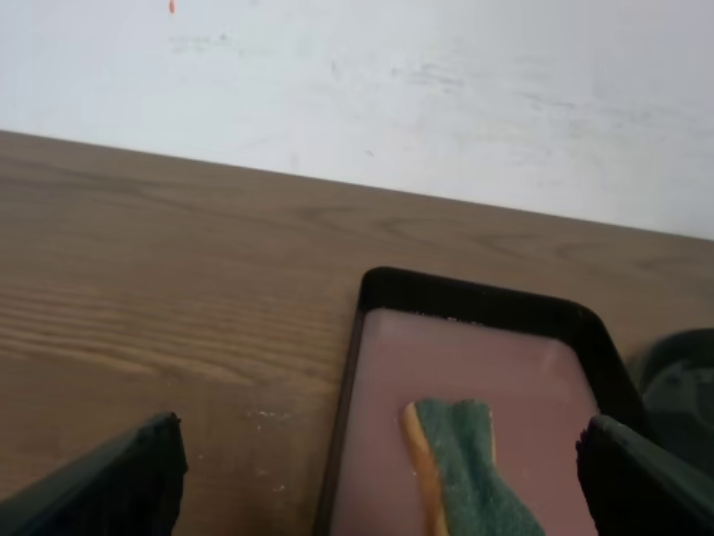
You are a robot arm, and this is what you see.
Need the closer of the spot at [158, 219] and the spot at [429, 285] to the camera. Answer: The spot at [429, 285].
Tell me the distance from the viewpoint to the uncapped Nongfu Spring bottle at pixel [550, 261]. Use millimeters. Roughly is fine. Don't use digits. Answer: Uncapped Nongfu Spring bottle not found.
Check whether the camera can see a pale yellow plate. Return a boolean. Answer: False
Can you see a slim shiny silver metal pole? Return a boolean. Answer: False
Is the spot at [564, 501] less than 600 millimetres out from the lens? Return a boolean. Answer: True
